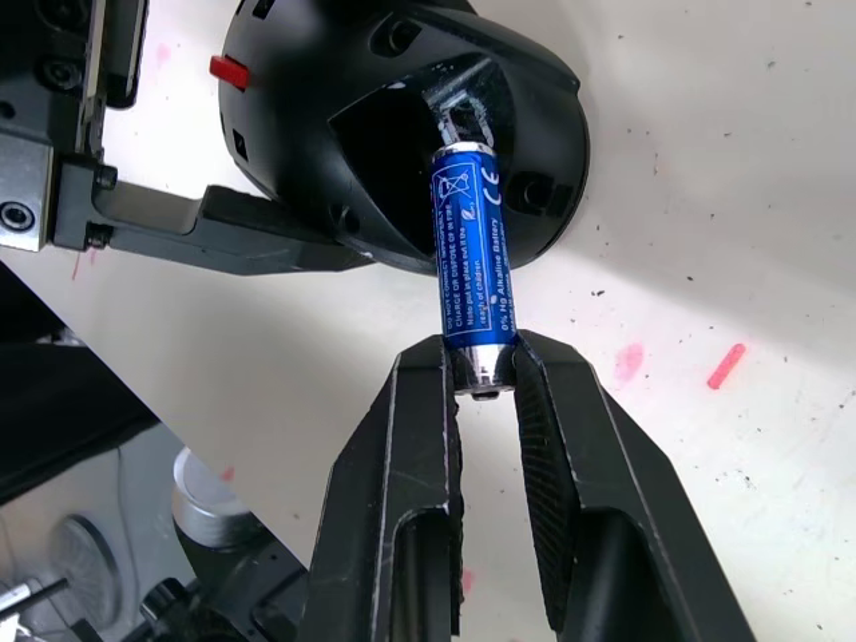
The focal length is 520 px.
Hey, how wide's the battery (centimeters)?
Around 1.4 centimetres

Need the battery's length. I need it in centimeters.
Around 5.1 centimetres

